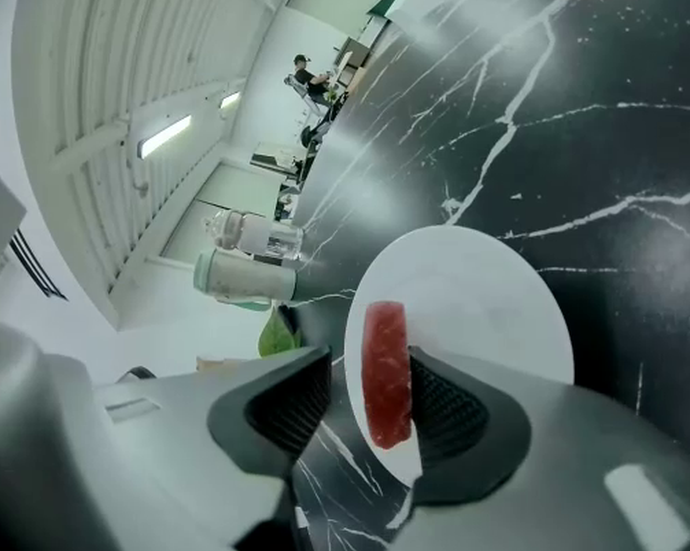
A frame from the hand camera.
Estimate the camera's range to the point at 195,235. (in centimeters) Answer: 352.3 cm
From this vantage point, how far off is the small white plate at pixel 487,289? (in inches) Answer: 3.1 in
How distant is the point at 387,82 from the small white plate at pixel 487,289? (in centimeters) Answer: 30.4 cm
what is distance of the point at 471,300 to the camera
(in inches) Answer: 3.3 in
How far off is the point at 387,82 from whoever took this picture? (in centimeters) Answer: 21.0 cm
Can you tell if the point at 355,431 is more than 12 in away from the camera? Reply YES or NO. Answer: NO
